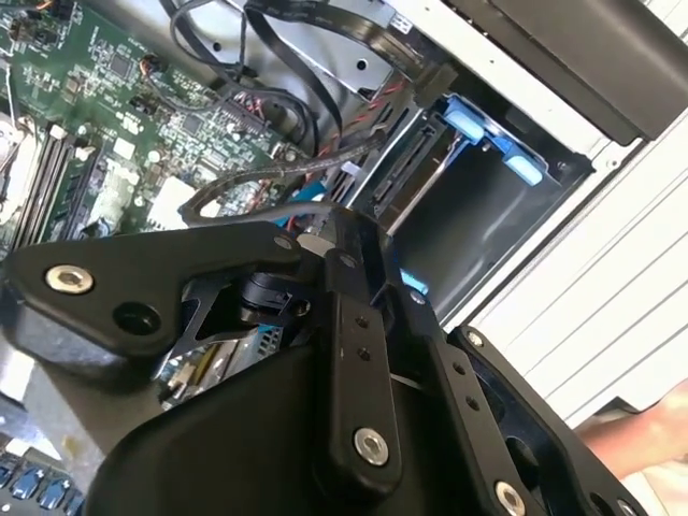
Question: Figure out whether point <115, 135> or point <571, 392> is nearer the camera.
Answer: Point <115, 135>

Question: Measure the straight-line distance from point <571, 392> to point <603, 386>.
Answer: 31 mm

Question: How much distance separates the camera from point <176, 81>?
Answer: 295 mm

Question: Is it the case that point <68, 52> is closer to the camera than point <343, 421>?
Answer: No

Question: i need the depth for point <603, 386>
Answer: 420 mm

